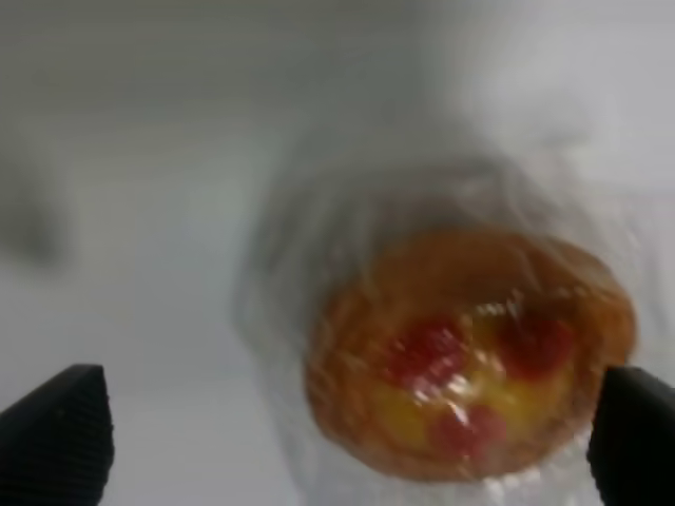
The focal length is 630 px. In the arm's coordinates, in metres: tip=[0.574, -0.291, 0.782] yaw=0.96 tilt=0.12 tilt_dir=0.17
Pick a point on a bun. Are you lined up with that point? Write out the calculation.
Bun: at (470, 353)
Spot straight below the gripper: (350, 370)
Gap right in the image ≈ 0.024 m
Gap up in the image ≈ 0.004 m
Image right, in the arm's axes = (cos(yaw), sin(yaw)) = (cos(0.96), sin(0.96)) = (0.574, 0.819)
Image up, in the arm's axes = (-sin(yaw), cos(yaw)) = (-0.819, 0.574)
Move = gap right × image right + gap up × image up = 0.024 × (0.574, 0.819) + 0.004 × (-0.819, 0.574) = (0.011, 0.022) m
New position = tip + move = (0.574, -0.291) + (0.011, 0.022) = (0.585, -0.269) m
Distance to move = √(0.011² + 0.022²) = 0.025 m
Lined up (within 0.02 m)? 0.025 ≥ 0.02, so no
